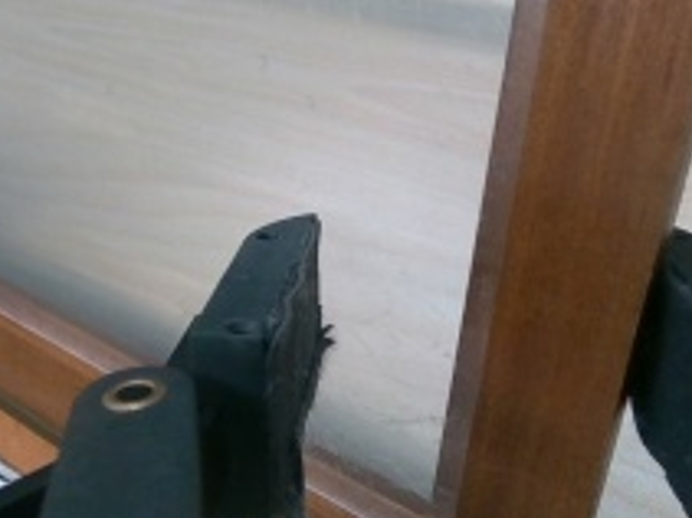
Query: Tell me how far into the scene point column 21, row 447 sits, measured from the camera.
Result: It's roughly 0.156 meters from the lens.
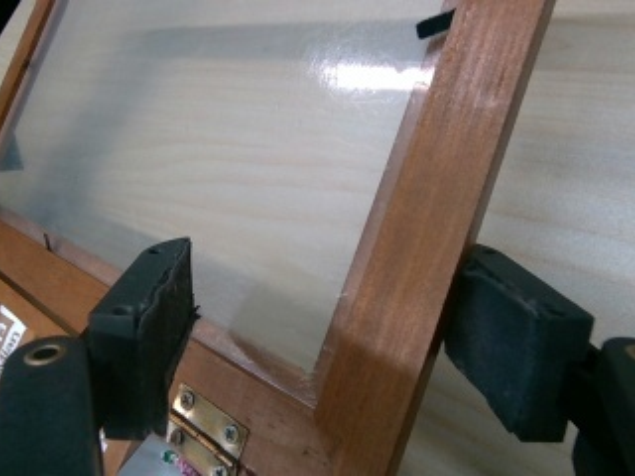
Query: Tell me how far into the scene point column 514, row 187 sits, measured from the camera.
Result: It's roughly 0.146 meters from the lens.
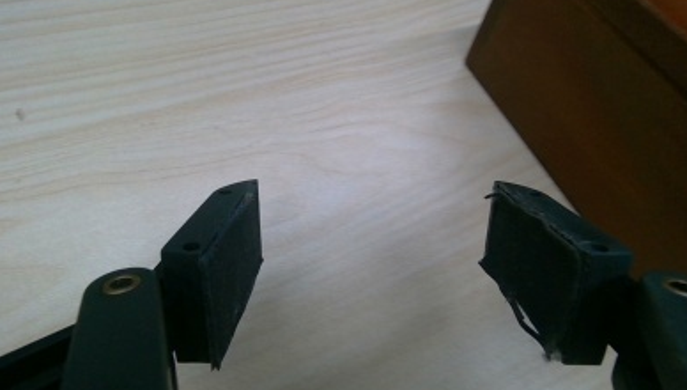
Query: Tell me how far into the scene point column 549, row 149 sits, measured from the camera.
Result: It's roughly 0.137 meters from the lens.
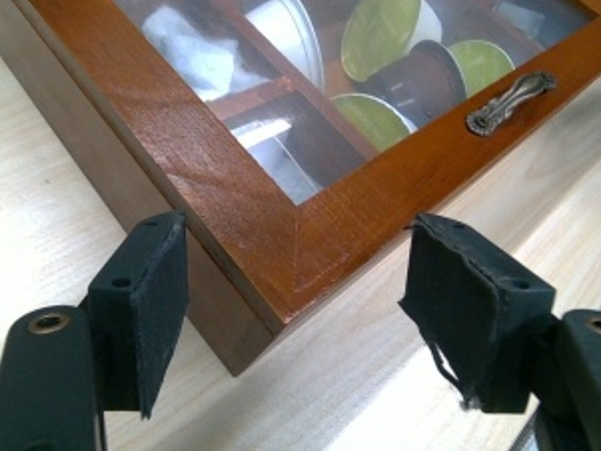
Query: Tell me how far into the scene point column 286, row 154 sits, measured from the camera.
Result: It's roughly 0.135 meters from the lens.
